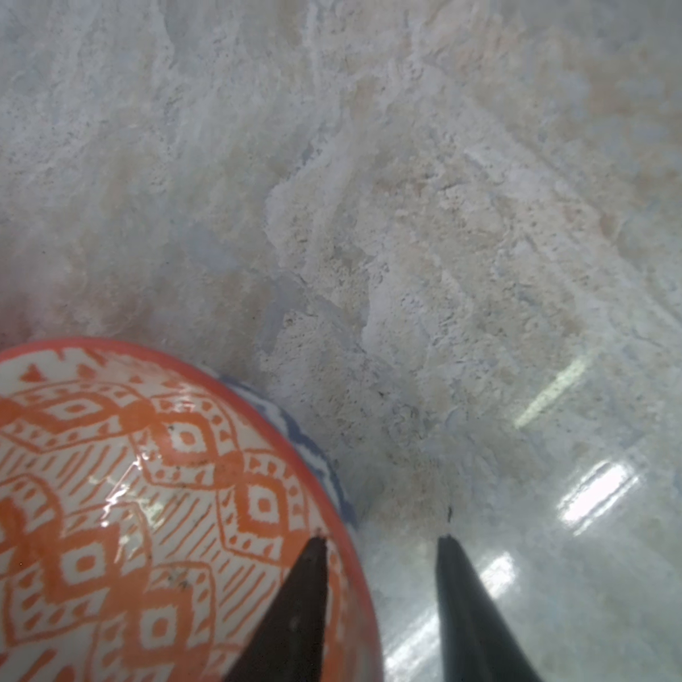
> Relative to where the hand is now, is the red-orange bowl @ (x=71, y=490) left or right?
left
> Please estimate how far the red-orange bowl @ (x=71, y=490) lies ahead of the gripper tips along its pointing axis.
about 19 mm
